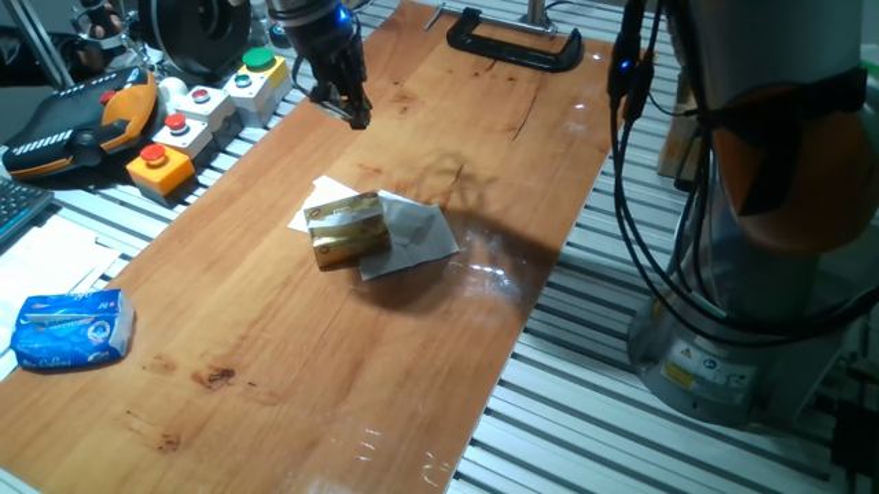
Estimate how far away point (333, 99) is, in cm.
75.3
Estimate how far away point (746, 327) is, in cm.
66.0
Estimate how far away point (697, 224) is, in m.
0.706
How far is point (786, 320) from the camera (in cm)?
65.2
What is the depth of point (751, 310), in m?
0.653
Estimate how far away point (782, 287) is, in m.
0.649
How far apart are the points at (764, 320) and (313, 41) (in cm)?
57.3
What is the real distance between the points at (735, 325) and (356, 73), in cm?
53.2
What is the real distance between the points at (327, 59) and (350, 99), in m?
0.066
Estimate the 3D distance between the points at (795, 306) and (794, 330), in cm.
2.7
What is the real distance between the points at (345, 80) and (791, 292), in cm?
55.3
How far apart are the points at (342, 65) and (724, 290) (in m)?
0.502
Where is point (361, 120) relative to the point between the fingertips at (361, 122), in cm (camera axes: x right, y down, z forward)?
0.3, 0.1, -2.2
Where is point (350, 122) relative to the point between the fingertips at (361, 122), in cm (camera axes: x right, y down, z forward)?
-1.2, 0.5, -2.3
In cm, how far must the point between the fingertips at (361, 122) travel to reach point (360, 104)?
2.6
